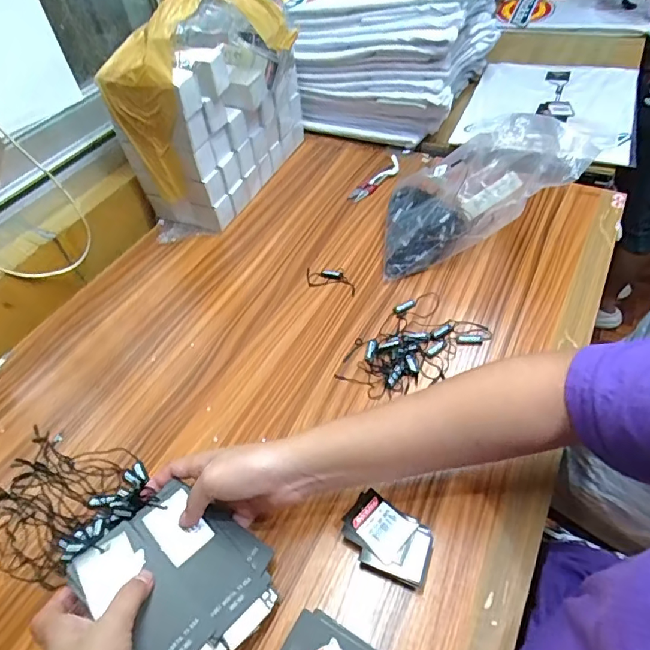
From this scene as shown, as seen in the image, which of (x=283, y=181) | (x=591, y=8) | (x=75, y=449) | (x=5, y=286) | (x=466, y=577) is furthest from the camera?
(x=591, y=8)

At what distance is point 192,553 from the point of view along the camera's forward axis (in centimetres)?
38.1

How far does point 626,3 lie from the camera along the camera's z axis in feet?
3.42

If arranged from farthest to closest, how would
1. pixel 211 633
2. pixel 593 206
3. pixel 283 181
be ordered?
pixel 283 181, pixel 593 206, pixel 211 633

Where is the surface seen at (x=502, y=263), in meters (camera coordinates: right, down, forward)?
(0.228, -0.079, 0.609)

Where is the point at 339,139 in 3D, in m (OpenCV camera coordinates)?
(0.026, -0.333, 0.839)

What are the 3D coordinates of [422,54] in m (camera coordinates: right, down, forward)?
(0.141, -0.393, 0.674)

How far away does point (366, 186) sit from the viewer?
2.413 feet

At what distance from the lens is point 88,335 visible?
1.943 feet

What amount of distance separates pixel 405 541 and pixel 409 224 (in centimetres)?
39.7

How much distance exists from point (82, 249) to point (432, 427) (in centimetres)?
54.9

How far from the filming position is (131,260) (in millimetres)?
682

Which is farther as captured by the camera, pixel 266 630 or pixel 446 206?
pixel 446 206

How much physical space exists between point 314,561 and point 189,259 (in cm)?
42.7

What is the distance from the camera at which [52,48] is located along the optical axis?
608 millimetres

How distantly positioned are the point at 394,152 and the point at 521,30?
53.0cm

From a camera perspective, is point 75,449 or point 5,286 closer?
point 75,449

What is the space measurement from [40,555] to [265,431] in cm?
22.1

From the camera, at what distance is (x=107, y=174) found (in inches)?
26.96

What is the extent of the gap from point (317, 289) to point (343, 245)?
87 mm

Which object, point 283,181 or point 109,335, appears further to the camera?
point 283,181

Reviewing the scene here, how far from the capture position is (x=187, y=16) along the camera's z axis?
529 mm

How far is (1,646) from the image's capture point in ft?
1.29
